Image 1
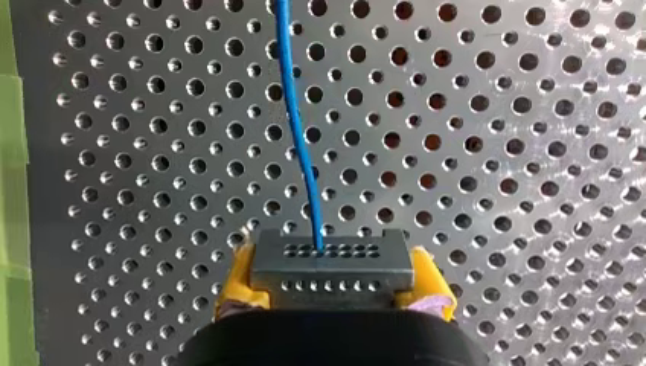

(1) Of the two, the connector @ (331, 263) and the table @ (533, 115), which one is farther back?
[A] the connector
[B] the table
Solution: [B] the table
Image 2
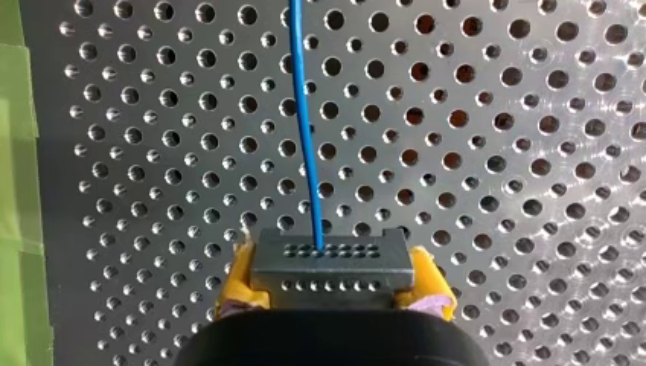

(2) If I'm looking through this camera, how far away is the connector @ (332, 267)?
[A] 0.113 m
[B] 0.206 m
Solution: [A] 0.113 m
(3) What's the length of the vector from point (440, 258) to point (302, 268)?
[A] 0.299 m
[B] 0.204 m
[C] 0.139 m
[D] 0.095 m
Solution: [C] 0.139 m
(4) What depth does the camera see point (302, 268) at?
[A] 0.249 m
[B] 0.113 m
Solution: [B] 0.113 m
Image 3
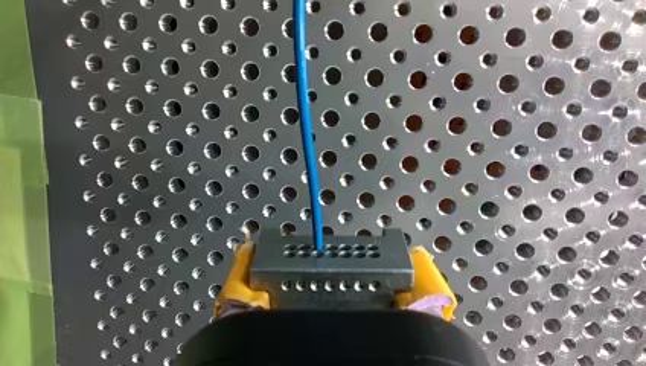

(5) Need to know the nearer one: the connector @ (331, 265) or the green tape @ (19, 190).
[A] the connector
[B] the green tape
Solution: [A] the connector
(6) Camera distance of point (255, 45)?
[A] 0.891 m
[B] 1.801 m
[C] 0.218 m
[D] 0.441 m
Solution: [C] 0.218 m
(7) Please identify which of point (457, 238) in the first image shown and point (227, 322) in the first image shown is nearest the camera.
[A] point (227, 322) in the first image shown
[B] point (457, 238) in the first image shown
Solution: [A] point (227, 322) in the first image shown
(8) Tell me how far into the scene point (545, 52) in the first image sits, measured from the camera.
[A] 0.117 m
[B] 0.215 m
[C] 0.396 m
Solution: [B] 0.215 m
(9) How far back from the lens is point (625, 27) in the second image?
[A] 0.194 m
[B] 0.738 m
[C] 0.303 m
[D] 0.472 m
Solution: [A] 0.194 m
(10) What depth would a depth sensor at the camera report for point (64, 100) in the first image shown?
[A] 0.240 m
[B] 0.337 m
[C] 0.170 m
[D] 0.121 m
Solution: [A] 0.240 m
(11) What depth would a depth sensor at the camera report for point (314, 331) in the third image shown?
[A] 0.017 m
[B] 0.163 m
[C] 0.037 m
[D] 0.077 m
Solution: [D] 0.077 m
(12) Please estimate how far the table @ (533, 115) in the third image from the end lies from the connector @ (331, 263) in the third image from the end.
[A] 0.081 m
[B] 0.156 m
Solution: [B] 0.156 m
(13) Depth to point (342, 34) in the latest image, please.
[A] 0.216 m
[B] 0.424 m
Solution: [A] 0.216 m
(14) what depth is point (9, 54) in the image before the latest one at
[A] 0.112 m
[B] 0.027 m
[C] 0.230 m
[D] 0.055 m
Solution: [C] 0.230 m
